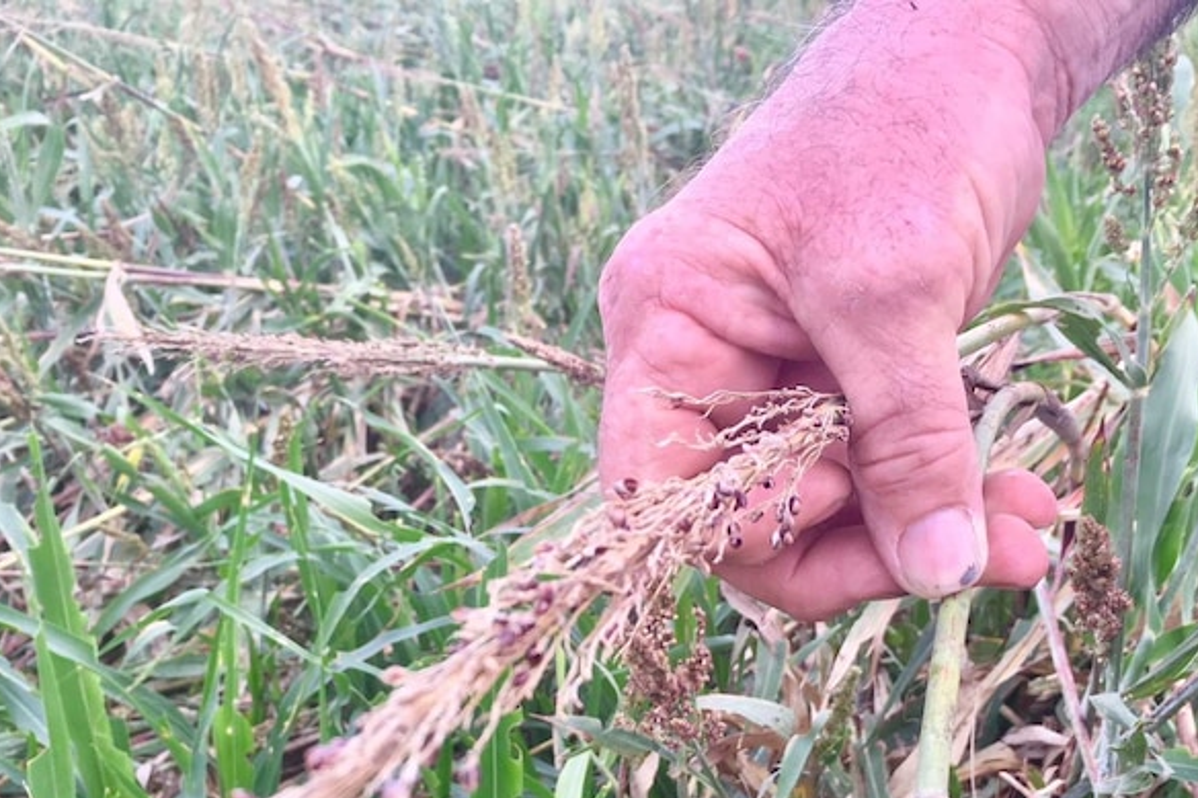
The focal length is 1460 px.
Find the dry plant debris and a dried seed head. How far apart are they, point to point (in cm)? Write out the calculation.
Dry plant debris: at (478, 680), depth ≈ 30.4 cm
Dried seed head: at (1096, 583), depth ≈ 47.2 cm
Gap across the image ≈ 19.0 cm
Depth gap = 47.2 - 30.4 = 16.8 cm
Straight-line distance = √(gap across the image² + depth gap²) = √(19.0² + 16.8²) = 25.4 cm
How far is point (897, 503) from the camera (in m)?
0.55
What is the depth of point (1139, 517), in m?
0.56
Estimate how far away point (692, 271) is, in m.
0.59
